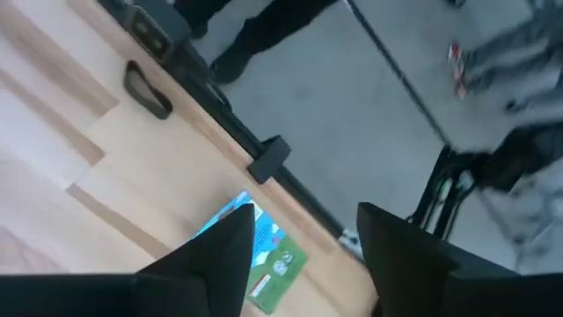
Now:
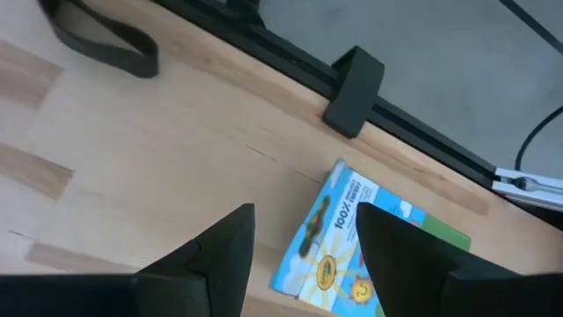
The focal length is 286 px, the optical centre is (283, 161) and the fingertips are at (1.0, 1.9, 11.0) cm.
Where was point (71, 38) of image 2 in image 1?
[131, 89]
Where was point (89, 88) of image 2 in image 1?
[130, 116]
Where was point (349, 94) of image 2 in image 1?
[266, 159]
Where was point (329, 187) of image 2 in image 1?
[235, 202]
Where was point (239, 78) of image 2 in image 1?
[207, 133]
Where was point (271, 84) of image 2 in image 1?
[224, 141]
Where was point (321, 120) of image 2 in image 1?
[246, 169]
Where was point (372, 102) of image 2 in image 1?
[278, 166]
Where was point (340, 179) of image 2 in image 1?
[243, 200]
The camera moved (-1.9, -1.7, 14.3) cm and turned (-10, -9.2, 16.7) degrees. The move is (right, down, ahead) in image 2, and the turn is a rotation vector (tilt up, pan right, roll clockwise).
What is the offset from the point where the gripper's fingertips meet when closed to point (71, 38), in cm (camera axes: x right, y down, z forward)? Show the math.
Match in image 1: (131, 89)
Lens distortion: small
Without the rotation = (131, 89) rotated by (10, 9.2, -16.7) degrees = (159, 81)
Shift in x = 159 - 71 = 88 px
Pixels from centre = 159 - 283 = -124 px
Depth = (focal length × move right - pixels from centre × move ahead) / shift = (286 × (-1.9) - (-124) × 14.3) / 88 = (-543.4 - (-1773.2)) / 88 = 1229.8 / 88 = 14.0 cm
Right of the camera = (x - centre x) × depth / focal length = (71 - 283) × 14.0 / 286 = -10.4 cm
Down from the camera = (y - centre y) × depth / focal length = (38 - 161) × 14.0 / 286 = -6.0 cm
From the fingertips = (right, down, depth) - fingertips = (-10.4, -6.0, 14.0) - (1.0, 1.9, 11.0) = (-11.4, -7.9, 3.0) cm
Between the fingers? no
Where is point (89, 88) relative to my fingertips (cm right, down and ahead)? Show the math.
Match in image 1: (130, 116)
Lens distortion: small
Without the rotation = (130, 116) rotated by (10, 9.2, -16.7) degrees = (168, 107)
Shift in x = 168 - 89 = 79 px
Pixels from centre = 168 - 283 = -115 px
Depth = (focal length × move right - pixels from centre × move ahead) / shift = (286 × (-1.9) - (-115) × 14.3) / 79 = (-543.4 - (-1644.5)) / 79 = 1101.1 / 79 = 13.9 cm
Right of the camera ≈ -9.6 cm
Down from the camera ≈ -3.6 cm
From the fingertips = (right, down, depth) - fingertips = (-9.6, -3.6, 13.9) - (1.0, 1.9, 11.0) = (-10.6, -5.5, 2.9) cm
Between the fingers? no
